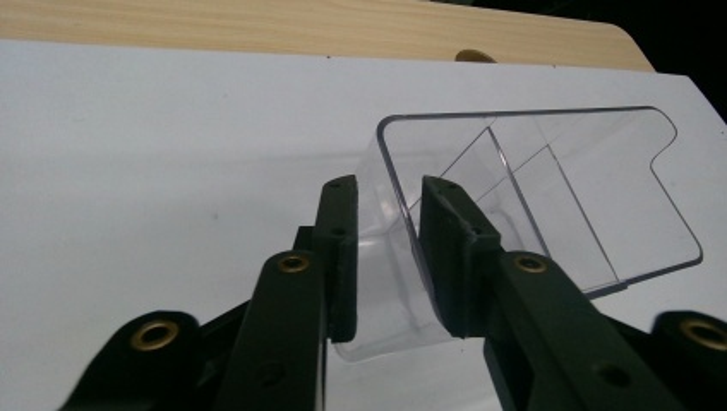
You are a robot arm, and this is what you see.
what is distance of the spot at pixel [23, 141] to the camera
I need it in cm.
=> 16.9 cm, roughly.
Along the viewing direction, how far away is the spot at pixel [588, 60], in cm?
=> About 38.4 cm from the camera.
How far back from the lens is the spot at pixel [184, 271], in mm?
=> Estimated at 165 mm.
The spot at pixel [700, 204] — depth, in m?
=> Somewhere near 0.297 m.
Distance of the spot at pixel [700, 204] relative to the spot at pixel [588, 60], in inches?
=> I'd say 7.0 in.
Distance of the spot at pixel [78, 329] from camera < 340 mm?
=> yes
